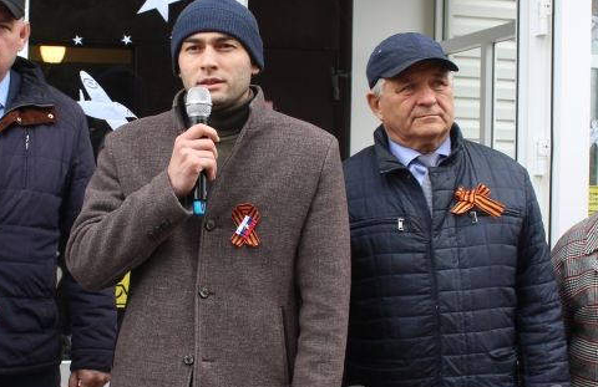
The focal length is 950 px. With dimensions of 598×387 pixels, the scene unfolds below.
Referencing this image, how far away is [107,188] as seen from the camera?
88.5 inches

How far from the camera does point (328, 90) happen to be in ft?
21.3

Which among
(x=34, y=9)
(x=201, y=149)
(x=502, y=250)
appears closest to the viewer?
(x=201, y=149)

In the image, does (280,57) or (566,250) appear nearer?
(566,250)

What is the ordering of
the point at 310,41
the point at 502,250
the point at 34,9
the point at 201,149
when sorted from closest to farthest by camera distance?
the point at 201,149, the point at 502,250, the point at 34,9, the point at 310,41

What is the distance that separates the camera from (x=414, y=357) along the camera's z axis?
2454 millimetres

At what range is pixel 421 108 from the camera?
8.39 ft

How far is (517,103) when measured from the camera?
12.7ft

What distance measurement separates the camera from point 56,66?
3.36 m

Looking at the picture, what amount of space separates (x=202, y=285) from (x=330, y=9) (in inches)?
180

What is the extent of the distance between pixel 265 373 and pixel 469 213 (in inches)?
28.8

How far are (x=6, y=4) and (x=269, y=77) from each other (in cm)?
396

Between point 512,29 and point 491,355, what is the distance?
9.00 ft

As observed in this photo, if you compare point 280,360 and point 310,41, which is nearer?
point 280,360

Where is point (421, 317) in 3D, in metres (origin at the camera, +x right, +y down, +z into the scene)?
(0.31, 0.32, 2.45)

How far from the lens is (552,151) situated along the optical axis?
12.3ft

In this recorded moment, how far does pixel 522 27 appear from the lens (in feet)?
12.6

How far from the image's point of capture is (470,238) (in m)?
2.50

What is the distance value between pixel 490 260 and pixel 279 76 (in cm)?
416

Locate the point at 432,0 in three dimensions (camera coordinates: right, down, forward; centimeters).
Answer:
(86, -125, 620)

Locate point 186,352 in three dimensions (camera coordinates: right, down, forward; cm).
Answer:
(-26, 36, 214)

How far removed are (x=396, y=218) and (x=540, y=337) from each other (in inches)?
20.2

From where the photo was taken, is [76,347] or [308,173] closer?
[308,173]
